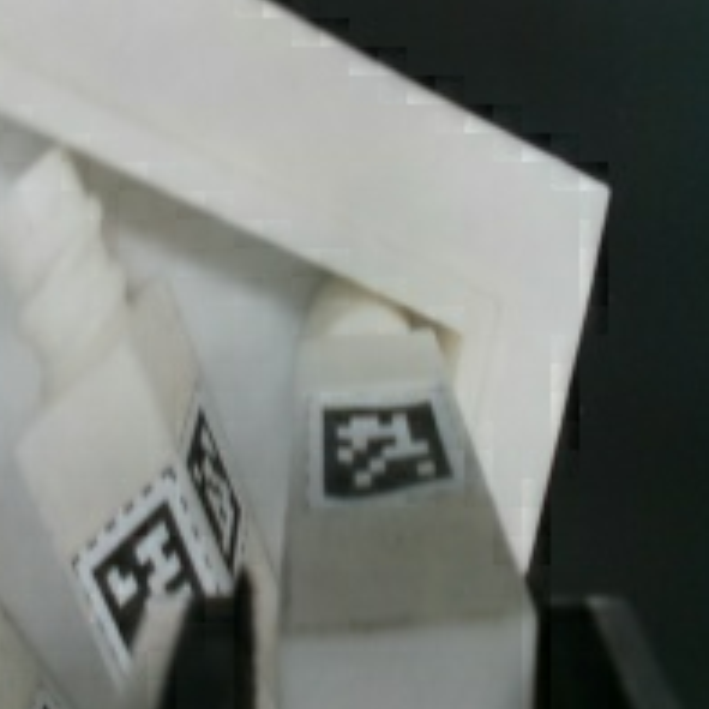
Less than 27 mm from the camera: is that where the surface at (361, 592) is? Reply YES or NO. NO.
What's farther from the viewpoint: the surface at (502, 275) or the surface at (26, 667)? It would be the surface at (26, 667).
Next, the distance between the surface at (127, 642) and the surface at (516, 631). I get 106 mm.
Estimate the distance between the camera and the surface at (127, 642). Maybe 137 mm.
I'd like the distance from the camera to the surface at (516, 631). Around 62 mm.
please estimate depth for the surface at (466, 16) Maybe 147 mm.
What depth does the camera see the surface at (174, 163) at? Roughly 121 mm from the viewpoint.
